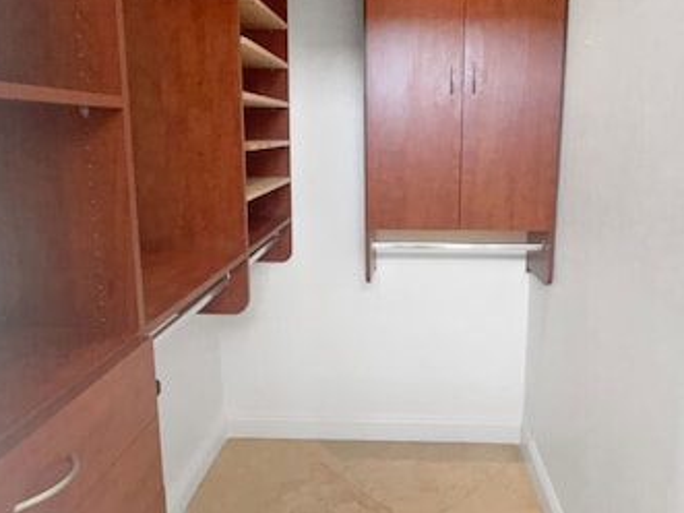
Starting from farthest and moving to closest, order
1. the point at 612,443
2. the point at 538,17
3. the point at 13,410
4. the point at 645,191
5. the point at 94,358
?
the point at 538,17, the point at 612,443, the point at 645,191, the point at 94,358, the point at 13,410

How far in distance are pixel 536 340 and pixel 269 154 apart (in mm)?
1519

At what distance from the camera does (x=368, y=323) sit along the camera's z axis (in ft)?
8.16

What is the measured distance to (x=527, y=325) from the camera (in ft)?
7.65

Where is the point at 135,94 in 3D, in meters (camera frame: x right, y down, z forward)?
(-0.64, -0.53, 1.56)

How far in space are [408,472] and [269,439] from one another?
755 mm

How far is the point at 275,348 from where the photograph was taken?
102 inches

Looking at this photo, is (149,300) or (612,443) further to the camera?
(612,443)

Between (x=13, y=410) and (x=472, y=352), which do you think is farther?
(x=472, y=352)

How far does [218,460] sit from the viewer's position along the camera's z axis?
99.3 inches

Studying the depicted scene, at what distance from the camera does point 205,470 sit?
2.43 m

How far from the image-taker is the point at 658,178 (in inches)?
42.6

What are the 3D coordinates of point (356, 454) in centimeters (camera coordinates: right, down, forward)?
(10, 96, 249)

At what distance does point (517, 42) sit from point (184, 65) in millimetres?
1207

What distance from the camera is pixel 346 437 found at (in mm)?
2607

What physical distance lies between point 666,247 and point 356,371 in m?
1.74

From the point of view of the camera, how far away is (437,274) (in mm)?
2369

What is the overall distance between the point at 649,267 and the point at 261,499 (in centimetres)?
186

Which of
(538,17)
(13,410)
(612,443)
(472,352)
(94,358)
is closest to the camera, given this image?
(13,410)

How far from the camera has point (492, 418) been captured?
2.49m

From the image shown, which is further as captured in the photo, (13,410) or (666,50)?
(666,50)

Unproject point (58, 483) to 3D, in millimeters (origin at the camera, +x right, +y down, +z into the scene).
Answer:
(-417, 333, 804)

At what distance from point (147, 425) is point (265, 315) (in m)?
1.49
